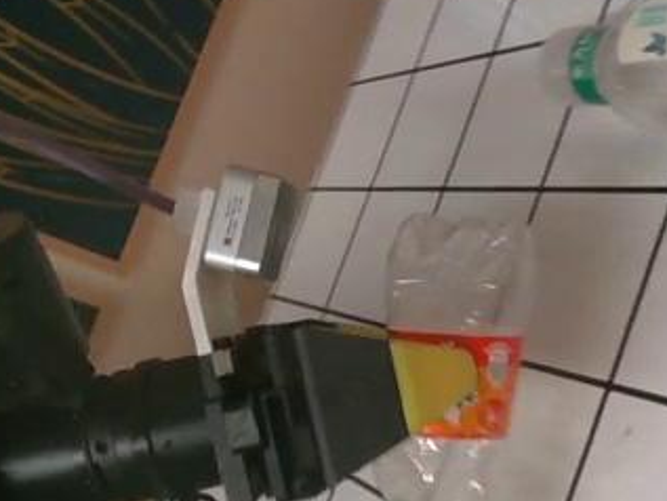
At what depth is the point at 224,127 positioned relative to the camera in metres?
0.793

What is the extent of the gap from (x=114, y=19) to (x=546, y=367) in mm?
511

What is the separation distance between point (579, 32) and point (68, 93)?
1.526 ft

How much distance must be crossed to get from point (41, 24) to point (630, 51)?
0.522 m

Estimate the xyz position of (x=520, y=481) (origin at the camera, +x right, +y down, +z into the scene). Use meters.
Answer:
(0.094, 0.115, 0.400)

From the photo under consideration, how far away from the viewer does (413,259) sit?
334 millimetres

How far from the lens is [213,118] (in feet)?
2.590

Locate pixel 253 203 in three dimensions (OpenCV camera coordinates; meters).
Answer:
(-0.030, -0.018, 0.338)

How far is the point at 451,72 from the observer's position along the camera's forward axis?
2.023 ft

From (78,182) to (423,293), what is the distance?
0.489 meters

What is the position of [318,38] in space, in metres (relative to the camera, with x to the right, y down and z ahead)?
(-0.011, -0.200, 0.831)

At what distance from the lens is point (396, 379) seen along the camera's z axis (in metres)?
0.298

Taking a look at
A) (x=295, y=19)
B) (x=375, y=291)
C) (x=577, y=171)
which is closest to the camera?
(x=577, y=171)

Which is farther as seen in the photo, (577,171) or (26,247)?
(577,171)

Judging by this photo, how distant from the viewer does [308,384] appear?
0.975ft

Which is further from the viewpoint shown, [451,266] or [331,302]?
[331,302]

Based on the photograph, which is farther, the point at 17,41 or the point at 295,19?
the point at 295,19

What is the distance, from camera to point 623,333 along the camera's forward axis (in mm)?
380

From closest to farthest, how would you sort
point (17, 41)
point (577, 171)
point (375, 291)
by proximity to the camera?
point (577, 171), point (375, 291), point (17, 41)

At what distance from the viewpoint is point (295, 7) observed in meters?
0.822

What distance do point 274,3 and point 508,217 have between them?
41.3 cm

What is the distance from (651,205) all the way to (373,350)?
0.601 feet

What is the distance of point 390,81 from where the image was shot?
695 millimetres
